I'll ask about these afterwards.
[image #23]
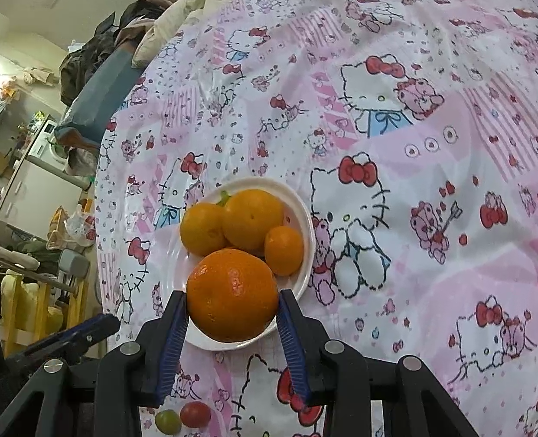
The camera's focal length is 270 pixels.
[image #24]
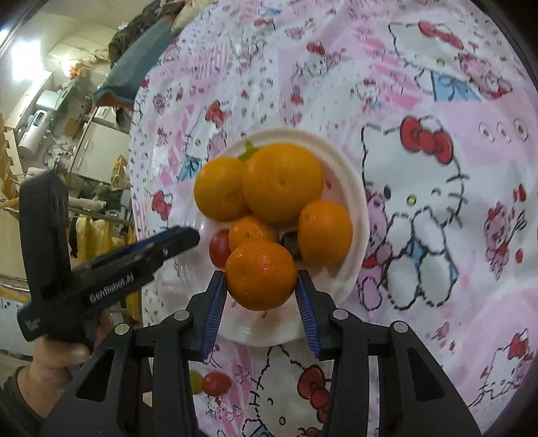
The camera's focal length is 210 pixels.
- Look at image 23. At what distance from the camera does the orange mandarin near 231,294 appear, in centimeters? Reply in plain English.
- The orange mandarin near 231,294 sits about 10.5 cm away.
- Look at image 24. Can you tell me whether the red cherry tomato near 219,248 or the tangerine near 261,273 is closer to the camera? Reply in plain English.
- The tangerine, by the look of it.
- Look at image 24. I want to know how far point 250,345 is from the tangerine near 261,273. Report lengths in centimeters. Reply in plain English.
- Straight line: 11.8 cm.
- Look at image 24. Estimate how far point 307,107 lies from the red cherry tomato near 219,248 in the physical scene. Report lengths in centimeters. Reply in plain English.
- Around 16.2 cm.
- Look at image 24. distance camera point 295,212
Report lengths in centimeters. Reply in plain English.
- Depth: 14.7 cm.
